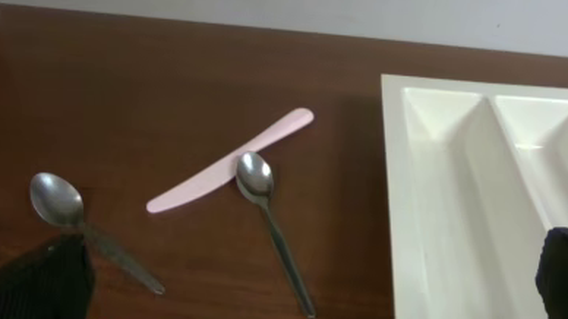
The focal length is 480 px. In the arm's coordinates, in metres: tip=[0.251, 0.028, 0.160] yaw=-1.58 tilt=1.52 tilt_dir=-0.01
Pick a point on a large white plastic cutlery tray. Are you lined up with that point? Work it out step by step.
Large white plastic cutlery tray: pixel (469, 198)
Spot straight below the gripper: below the image
Gap right in the image ≈ 0.125 m
Gap up in the image ≈ 0.212 m
Image right, in the arm's axes = (cos(yaw), sin(yaw)) = (cos(-1.58), sin(-1.58)) = (-0.009, -1.000)
Image up, in the arm's axes = (-sin(yaw), cos(yaw)) = (1.000, -0.009)
Move = gap right × image right + gap up × image up = 0.125 × (-0.009, -1.000) + 0.212 × (1.000, -0.009) = (0.211, -0.127) m
New position = tip + move = (0.251, 0.028) + (0.211, -0.127) = (0.462, -0.099) m
Distance to move = √(0.211² + (-0.127)²) = 0.246 m
Lined up (within 0.02 m)? 0.246 ≥ 0.02, so no
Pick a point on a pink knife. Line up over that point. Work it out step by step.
Pink knife: pixel (218, 173)
Spot straight below the gripper: below the image
Gap right in the image ≈ -0.070 m
Gap up in the image ≈ 0.226 m
Image right, in the arm's axes = (cos(yaw), sin(yaw)) = (cos(-1.58), sin(-1.58)) = (-0.009, -1.000)
Image up, in the arm's axes = (-sin(yaw), cos(yaw)) = (1.000, -0.009)
Move = gap right × image right + gap up × image up = -0.070 × (-0.009, -1.000) + 0.226 × (1.000, -0.009) = (0.227, 0.068) m
New position = tip + move = (0.251, 0.028) + (0.227, 0.068) = (0.478, 0.096) m
Distance to move = √(0.227² + 0.068²) = 0.237 m
Lined up to begin with (within 0.02 m)? 0.237 ≥ 0.02, so no
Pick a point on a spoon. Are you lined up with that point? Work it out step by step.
Spoon: pixel (56, 196)
Spot straight below the gripper: below the image
Gap right in the image ≈ -0.171 m
Gap up in the image ≈ 0.177 m
Image right, in the arm's axes = (cos(yaw), sin(yaw)) = (cos(-1.58), sin(-1.58)) = (-0.009, -1.000)
Image up, in the arm's axes = (-sin(yaw), cos(yaw)) = (1.000, -0.009)
Move = gap right × image right + gap up × image up = -0.171 × (-0.009, -1.000) + 0.177 × (1.000, -0.009) = (0.179, 0.169) m
New position = tip + move = (0.251, 0.028) + (0.179, 0.169) = (0.430, 0.197) m
Distance to move = √(0.179² + 0.169²) = 0.246 m
Lined up (within 0.02 m)? 0.246 ≥ 0.02, so no
